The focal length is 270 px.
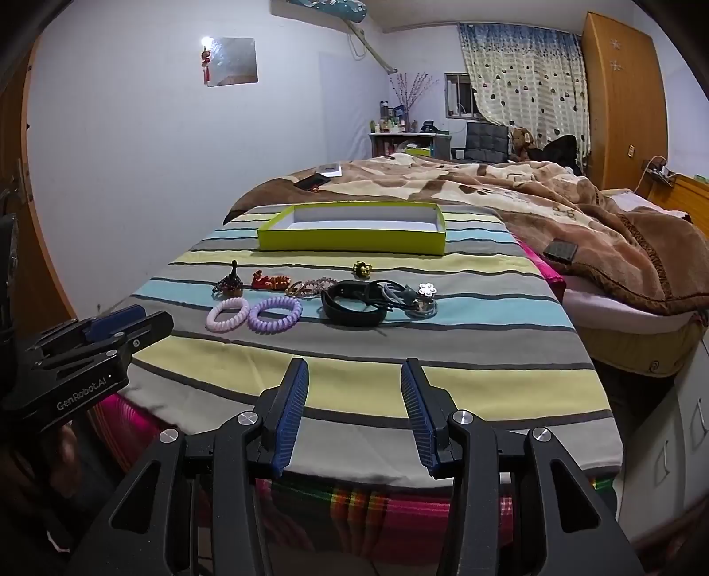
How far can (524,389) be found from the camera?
0.17 meters

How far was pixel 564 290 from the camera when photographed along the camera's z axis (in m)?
0.45

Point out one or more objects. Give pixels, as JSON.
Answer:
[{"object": "black band", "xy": [352, 305]}]

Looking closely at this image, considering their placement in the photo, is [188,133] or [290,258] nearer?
[290,258]

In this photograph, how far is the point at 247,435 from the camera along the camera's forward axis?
0.07 metres

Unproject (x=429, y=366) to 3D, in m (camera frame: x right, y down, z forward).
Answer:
(0.058, 0.052, 0.196)

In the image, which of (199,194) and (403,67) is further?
(403,67)

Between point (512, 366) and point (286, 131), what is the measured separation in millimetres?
2132

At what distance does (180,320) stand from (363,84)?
113.88 inches

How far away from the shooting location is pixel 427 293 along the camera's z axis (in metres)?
0.26

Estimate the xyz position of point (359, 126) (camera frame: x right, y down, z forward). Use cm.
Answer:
(6.3, -170.1, 233.2)

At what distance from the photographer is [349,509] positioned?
11.9cm

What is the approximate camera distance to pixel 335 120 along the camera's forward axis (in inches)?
81.58

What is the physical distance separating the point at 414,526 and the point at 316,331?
0.18m

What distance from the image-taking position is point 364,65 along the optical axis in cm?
203.6

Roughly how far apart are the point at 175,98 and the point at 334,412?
5.977 feet

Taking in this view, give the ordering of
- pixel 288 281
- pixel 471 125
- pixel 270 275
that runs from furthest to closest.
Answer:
pixel 471 125 → pixel 270 275 → pixel 288 281

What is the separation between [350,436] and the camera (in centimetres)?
15.4
